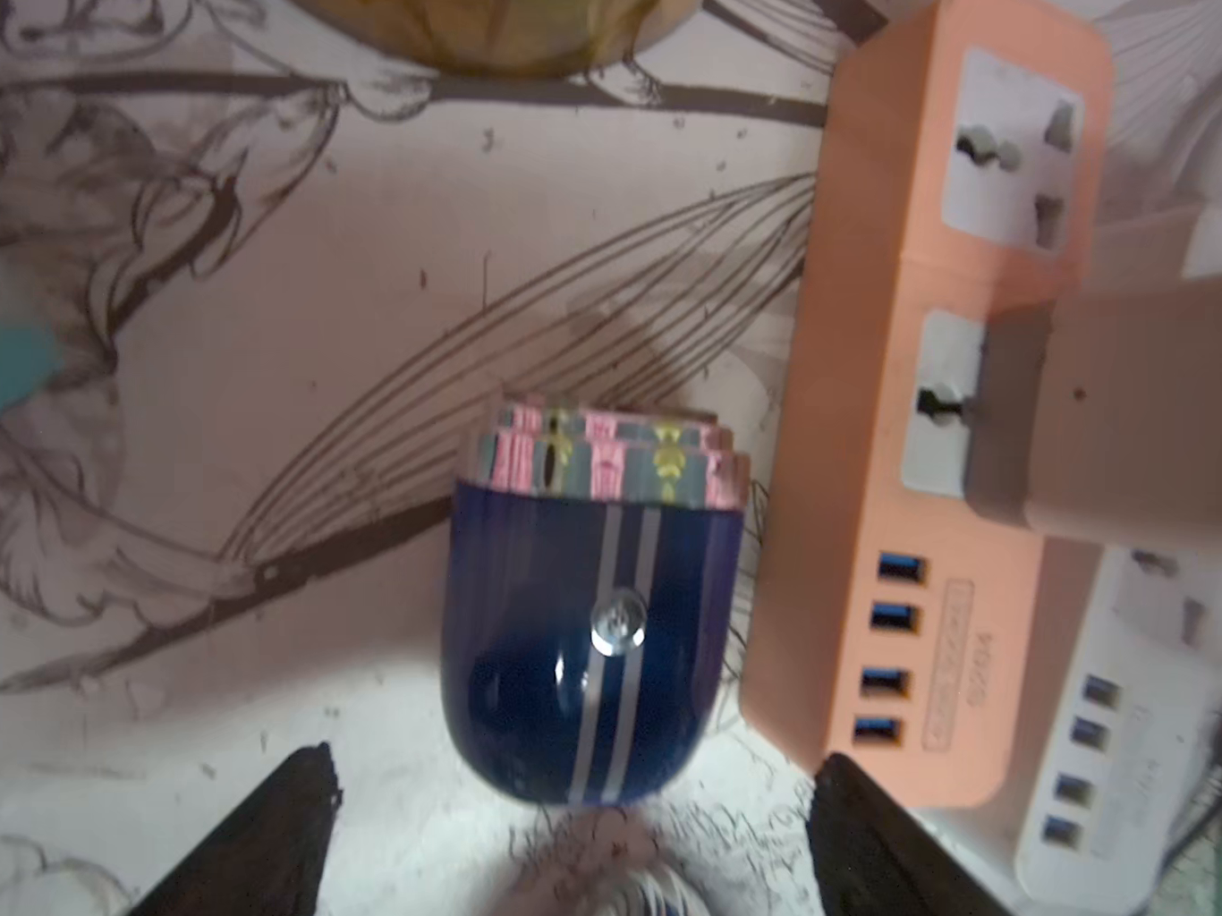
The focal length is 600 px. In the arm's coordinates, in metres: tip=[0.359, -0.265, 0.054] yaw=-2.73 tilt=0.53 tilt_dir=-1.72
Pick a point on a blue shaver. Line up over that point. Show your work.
Blue shaver: pixel (589, 624)
Going straight down, the gripper lands at: (560, 756)
Offset right in the image ~ 0.005 m
Offset up in the image ~ 0.022 m
Image right, in the arm's axes = (cos(yaw), sin(yaw)) = (cos(-2.73), sin(-2.73)) = (-0.916, -0.400)
Image up, in the arm's axes = (-sin(yaw), cos(yaw)) = (0.400, -0.916)
Move = offset right * image right + offset up * image up = 0.005 * (-0.916, -0.400) + 0.022 * (0.400, -0.916) = (0.004, -0.022) m
New position = tip + move = (0.359, -0.265) + (0.004, -0.022) = (0.363, -0.287) m
Length of the move = sqrt(0.004**2 + (-0.022)**2) = 0.022 m
Lined up already (within 0.02 m)? 0.022 >= 0.02, so no
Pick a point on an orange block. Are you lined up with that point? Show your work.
Orange block: pixel (864, 403)
Going straight down, the gripper lands at: (560, 756)
Offset right in the image ~ 0.065 m
Offset up in the image ~ 0.057 m
Image right, in the arm's axes = (cos(yaw), sin(yaw)) = (cos(-2.73), sin(-2.73)) = (-0.916, -0.400)
Image up, in the arm's axes = (-sin(yaw), cos(yaw)) = (0.400, -0.916)
Move = offset right * image right + offset up * image up = 0.065 * (-0.916, -0.400) + 0.057 * (0.400, -0.916) = (-0.037, -0.078) m
New position = tip + move = (0.359, -0.265) + (-0.037, -0.078) = (0.322, -0.343) m
Length of the move = sqrt((-0.037)**2 + (-0.078)**2) = 0.086 m
Lined up (within 0.02 m)? 0.086 >= 0.02, so no
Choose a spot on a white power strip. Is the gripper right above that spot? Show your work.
White power strip: pixel (1094, 756)
Going straight down, the gripper lands at: (560, 756)
Offset right in the image ~ 0.129 m
Offset up in the image ~ -0.019 m
Image right, in the arm's axes = (cos(yaw), sin(yaw)) = (cos(-2.73), sin(-2.73)) = (-0.916, -0.400)
Image up, in the arm's axes = (-sin(yaw), cos(yaw)) = (0.400, -0.916)
Move = offset right * image right + offset up * image up = 0.129 * (-0.916, -0.400) + (-0.019) * (0.400, -0.916) = (-0.126, -0.034) m
New position = tip + move = (0.359, -0.265) + (-0.126, -0.034) = (0.233, -0.299) m
Length of the move = sqrt((-0.126)**2 + (-0.034)**2) = 0.131 m
Lined up (within 0.02 m)? 0.131 >= 0.02, so no
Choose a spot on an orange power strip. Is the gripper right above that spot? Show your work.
Orange power strip: pixel (907, 476)
Going straight down, the gripper lands at: (560, 756)
Offset right in the image ~ 0.073 m
Offset up in the image ~ 0.044 m
Image right, in the arm's axes = (cos(yaw), sin(yaw)) = (cos(-2.73), sin(-2.73)) = (-0.916, -0.400)
Image up, in the arm's axes = (-sin(yaw), cos(yaw)) = (0.400, -0.916)
Move = offset right * image right + offset up * image up = 0.073 * (-0.916, -0.400) + 0.044 * (0.400, -0.916) = (-0.049, -0.070) m
New position = tip + move = (0.359, -0.265) + (-0.049, -0.070) = (0.310, -0.335) m
Length of the move = sqrt((-0.049)**2 + (-0.070)**2) = 0.085 m
Lined up (within 0.02 m)? 0.085 >= 0.02, so no
